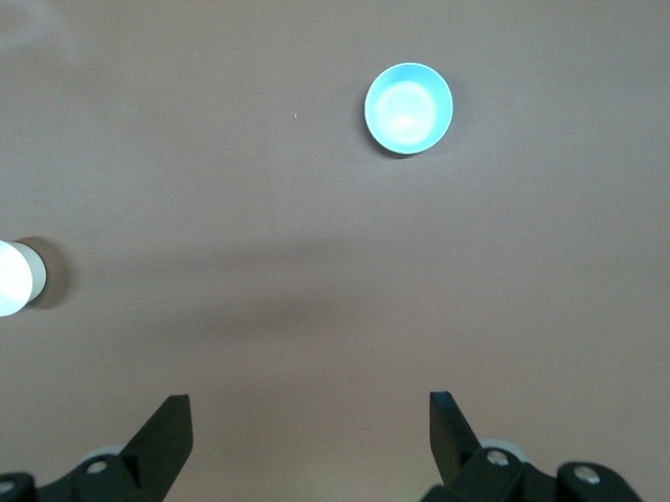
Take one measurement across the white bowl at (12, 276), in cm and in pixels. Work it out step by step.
True size ≈ 9.6 cm
Edges: (23, 244), (23, 307)
Apparent size = 307 - 244 = 63 px
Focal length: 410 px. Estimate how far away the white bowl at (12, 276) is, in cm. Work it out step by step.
Distance from the camera = focal length × true size / apparent size = 410 × 9.6 / 63 = 62.5 cm
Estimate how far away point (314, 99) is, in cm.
58.9
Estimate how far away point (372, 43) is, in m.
0.575
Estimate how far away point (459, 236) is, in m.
0.612
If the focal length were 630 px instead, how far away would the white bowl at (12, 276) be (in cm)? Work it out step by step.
Distance from the camera = focal length × true size / apparent size = 630 × 9.6 / 63 = 96.0 cm
